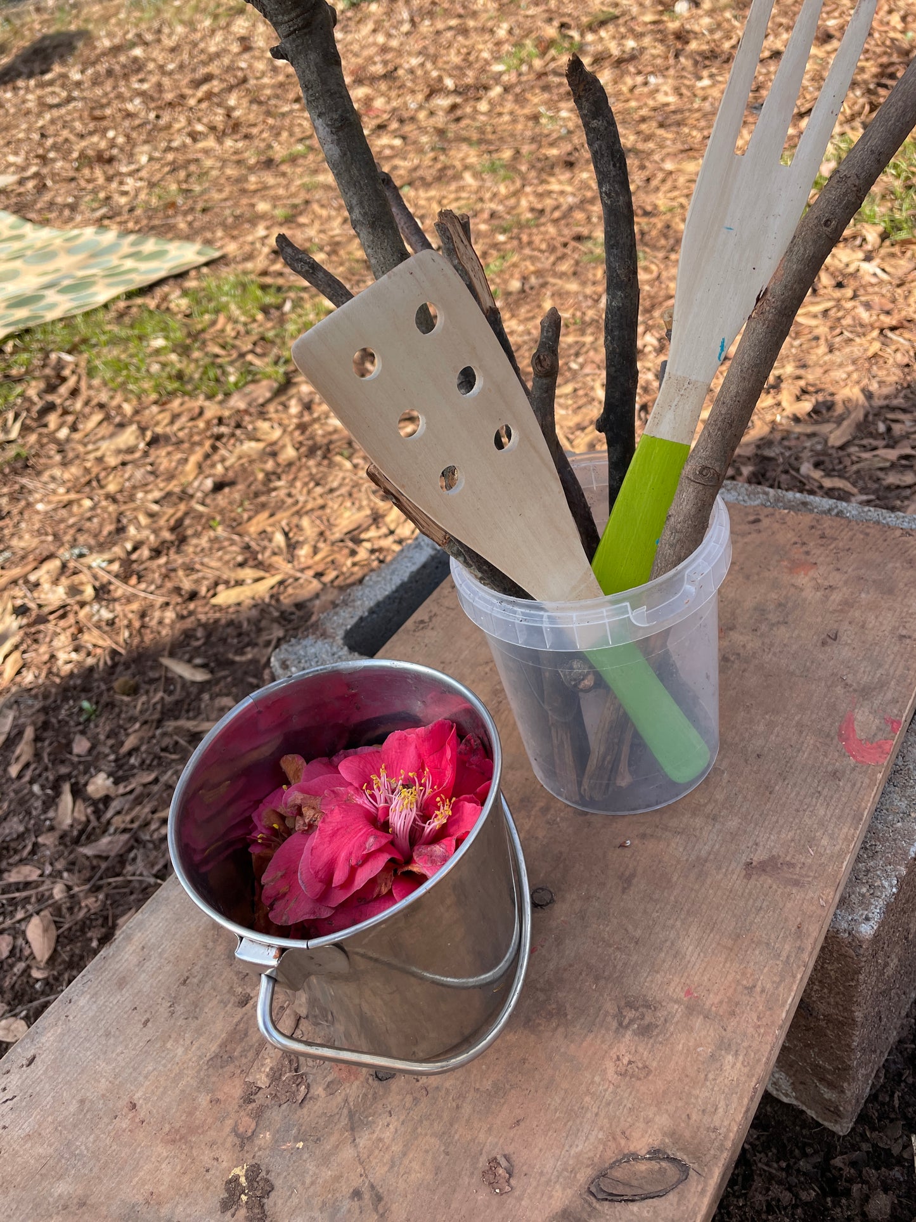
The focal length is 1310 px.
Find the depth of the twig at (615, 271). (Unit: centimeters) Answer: 56.9
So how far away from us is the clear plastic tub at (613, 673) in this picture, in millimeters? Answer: 569
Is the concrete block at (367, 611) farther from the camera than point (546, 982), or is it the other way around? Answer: concrete block at (367, 611)
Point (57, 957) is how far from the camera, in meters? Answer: 0.925
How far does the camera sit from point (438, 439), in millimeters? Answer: 522
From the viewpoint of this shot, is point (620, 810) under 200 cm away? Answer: yes
